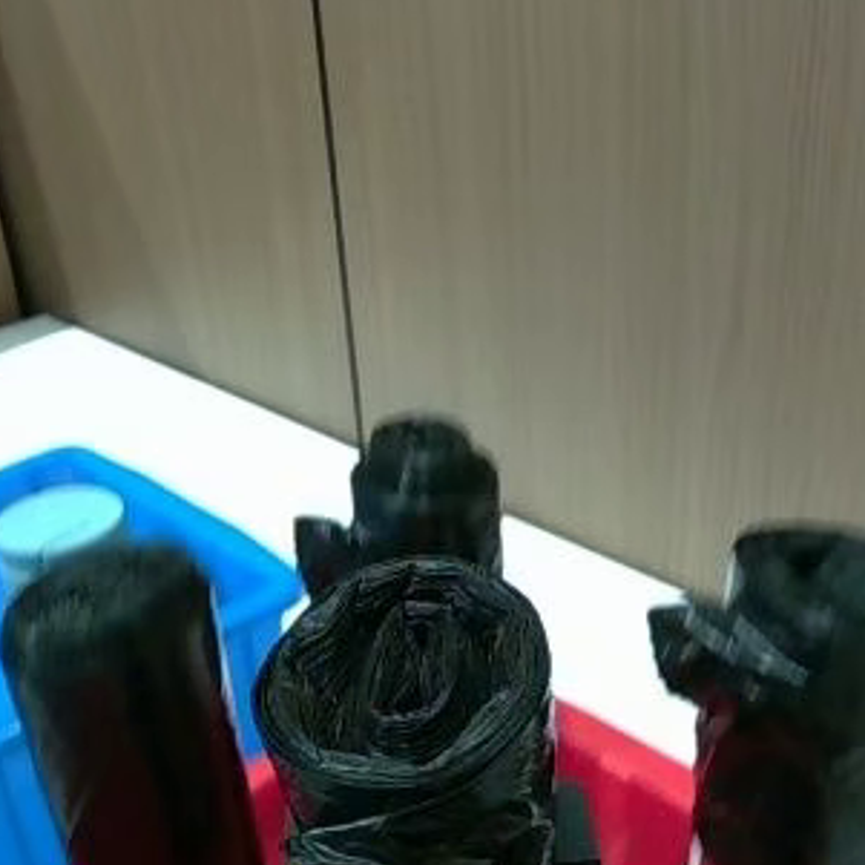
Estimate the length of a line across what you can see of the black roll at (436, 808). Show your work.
Physical size ≈ 3.2 cm
Opposite edges: (295, 818), (550, 801)
Size in pixels = √((550 − 295)² + (818 − 801)²) = 256 px
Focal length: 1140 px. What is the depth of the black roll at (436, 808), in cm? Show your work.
Distance from the camera = focal length × physical size ÷ size in pixels = 1140 × 3.2 ÷ 256 = 14.2 cm
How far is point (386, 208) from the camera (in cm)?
56.5
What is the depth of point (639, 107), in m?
0.43
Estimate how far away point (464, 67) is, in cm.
49.4
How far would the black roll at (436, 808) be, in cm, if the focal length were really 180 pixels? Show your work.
Distance from the camera = focal length × physical size ÷ size in pixels = 180 × 3.2 ÷ 256 = 2.2 cm
